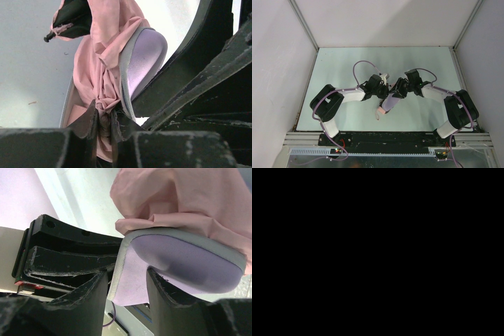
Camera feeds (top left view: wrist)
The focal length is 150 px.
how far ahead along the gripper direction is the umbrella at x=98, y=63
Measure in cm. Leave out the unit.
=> 1.0
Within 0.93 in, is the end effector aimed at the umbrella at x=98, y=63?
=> nope
